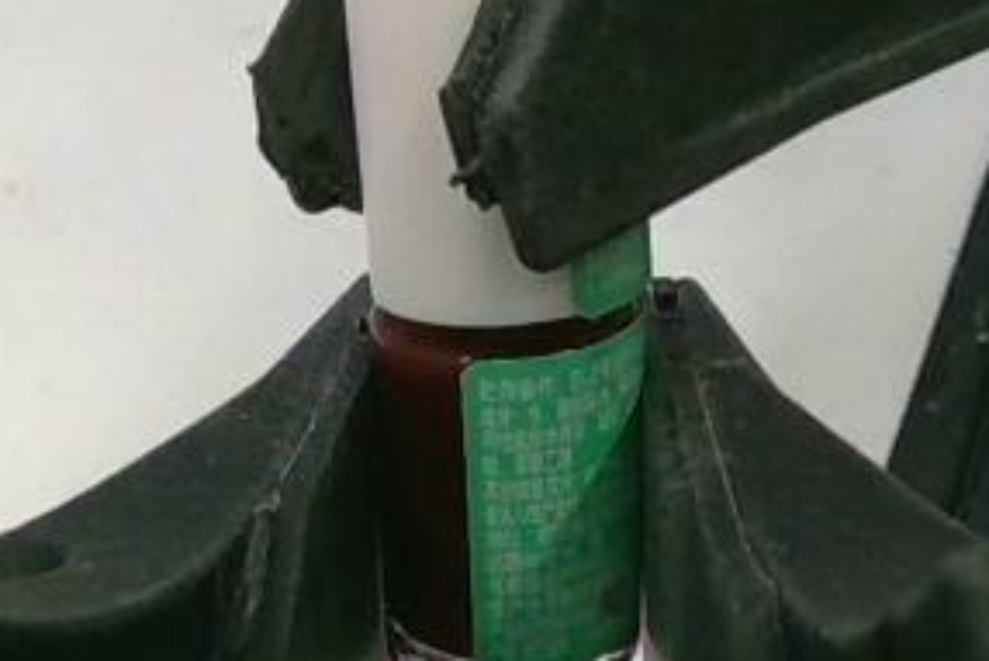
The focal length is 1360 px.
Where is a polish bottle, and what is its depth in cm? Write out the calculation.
Pixel: (510, 368)
Edges: (372, 317), (644, 298)
Span in the image = sqrt((644 - 372)**2 + (317 - 298)**2) = 273 px
Physical span ~ 2.4 cm
Distance from the camera = focal length * physical span / span in the image = 1360 * 2.4 / 273 = 12.0 cm
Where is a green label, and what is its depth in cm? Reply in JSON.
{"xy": [551, 420], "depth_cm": 11.5}
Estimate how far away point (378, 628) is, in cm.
12.0
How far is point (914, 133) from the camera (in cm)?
65.4
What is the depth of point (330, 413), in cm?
10.4
